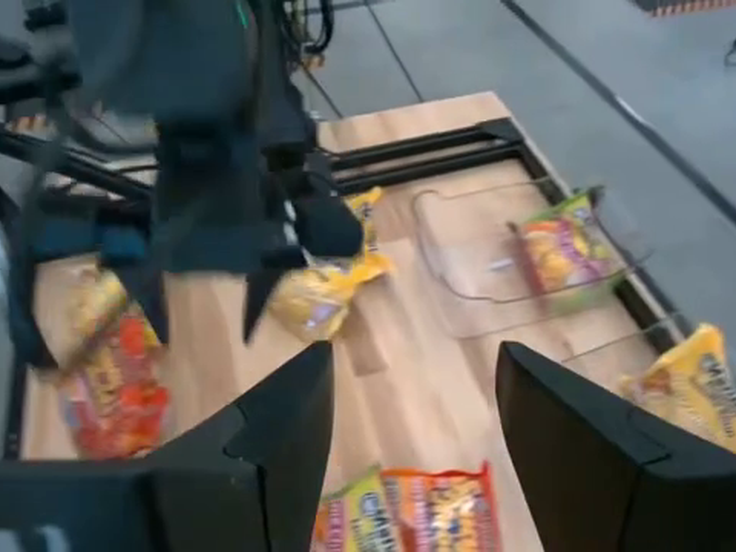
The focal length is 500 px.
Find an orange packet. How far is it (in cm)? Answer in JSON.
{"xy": [442, 503], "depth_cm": 46.3}
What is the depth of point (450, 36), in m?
2.506
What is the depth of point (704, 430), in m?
0.481
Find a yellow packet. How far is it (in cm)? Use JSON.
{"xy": [687, 391], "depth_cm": 49.9}
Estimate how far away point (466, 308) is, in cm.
63.5
